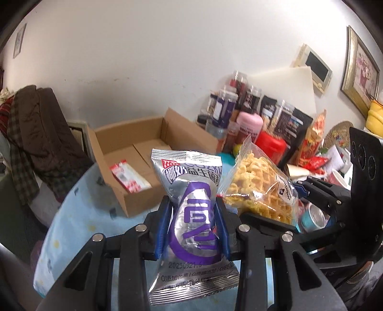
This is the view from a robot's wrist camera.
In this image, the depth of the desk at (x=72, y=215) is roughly 21.5 cm.
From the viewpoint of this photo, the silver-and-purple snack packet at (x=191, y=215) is 8.0 cm away.
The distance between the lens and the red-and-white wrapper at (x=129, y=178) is 33.7 cm.
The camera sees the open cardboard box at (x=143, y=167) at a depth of 38.9 cm.
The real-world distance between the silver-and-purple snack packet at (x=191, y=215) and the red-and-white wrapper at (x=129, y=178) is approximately 29.8 cm.
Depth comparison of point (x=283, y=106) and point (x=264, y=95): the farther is point (x=264, y=95).
